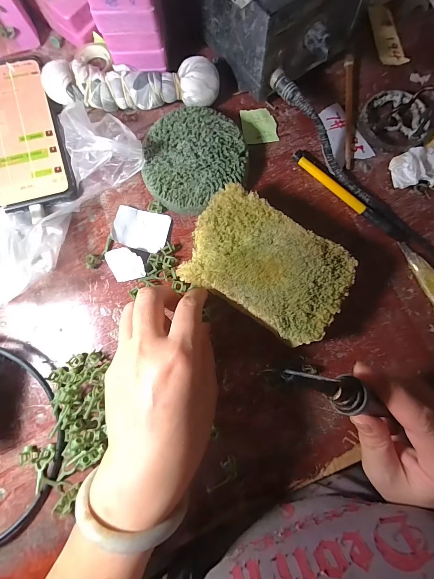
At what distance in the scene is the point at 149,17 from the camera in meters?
0.229

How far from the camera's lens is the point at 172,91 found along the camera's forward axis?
0.889 ft

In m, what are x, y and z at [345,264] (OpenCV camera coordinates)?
(0.108, -0.021, 0.231)

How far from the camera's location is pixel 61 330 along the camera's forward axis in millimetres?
267

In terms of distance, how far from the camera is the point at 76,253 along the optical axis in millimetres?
275

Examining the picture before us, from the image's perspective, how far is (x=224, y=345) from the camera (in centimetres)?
26.4

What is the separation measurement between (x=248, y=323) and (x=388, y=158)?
0.225 m

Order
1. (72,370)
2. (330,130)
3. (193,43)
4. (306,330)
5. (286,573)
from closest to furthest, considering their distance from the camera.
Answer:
(286,573) → (306,330) → (72,370) → (330,130) → (193,43)

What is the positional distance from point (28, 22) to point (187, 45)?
0.534ft

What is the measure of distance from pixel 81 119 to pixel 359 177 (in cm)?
27.0

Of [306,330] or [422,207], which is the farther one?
[422,207]

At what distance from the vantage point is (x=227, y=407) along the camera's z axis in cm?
25.8

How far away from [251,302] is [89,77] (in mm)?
260

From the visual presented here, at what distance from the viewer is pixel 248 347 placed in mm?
264

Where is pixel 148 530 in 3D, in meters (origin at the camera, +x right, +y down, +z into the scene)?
(-0.039, 0.139, 0.169)

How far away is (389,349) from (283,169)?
0.671 feet

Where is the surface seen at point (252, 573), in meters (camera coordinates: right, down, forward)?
(0.021, 0.168, 0.173)

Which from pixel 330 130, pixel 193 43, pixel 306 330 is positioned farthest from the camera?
pixel 193 43

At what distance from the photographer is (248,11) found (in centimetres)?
21.5

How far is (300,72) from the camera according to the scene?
27.7 centimetres

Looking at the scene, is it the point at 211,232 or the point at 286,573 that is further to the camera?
the point at 211,232

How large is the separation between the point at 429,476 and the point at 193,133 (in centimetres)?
32.7
